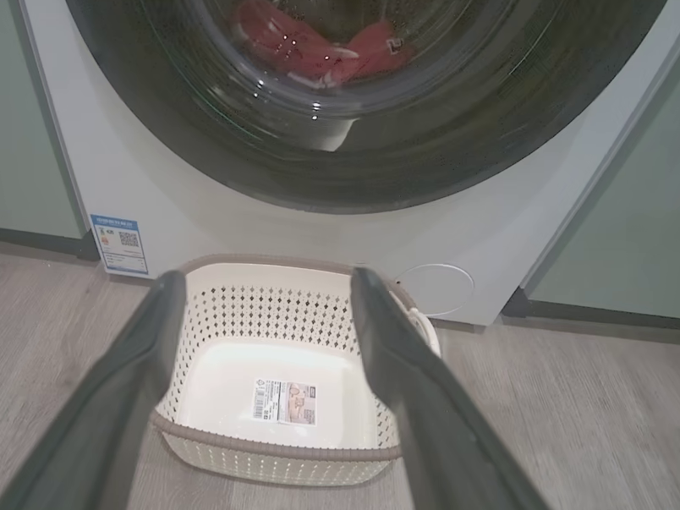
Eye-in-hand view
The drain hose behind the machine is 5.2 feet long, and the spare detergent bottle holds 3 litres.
Query: The white washing machine at 145,184 nearer to the lens than the basket at 272,447?
Result: no
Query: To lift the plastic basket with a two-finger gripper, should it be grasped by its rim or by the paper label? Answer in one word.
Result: Rim
Query: Depth estimate for the point at 257,313, please.
Result: approximately 23 inches
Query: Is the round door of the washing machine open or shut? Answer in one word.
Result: Shut
Query: Who is nearer to the camera, the point at 123,101 or the point at 577,214?
Result: the point at 123,101
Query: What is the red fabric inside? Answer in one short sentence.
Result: The red fabric is inside the washing machine.
Query: distance camera the point at 28,206
Result: approximately 22 inches
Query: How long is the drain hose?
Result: The drain hose is 5.2 feet long.
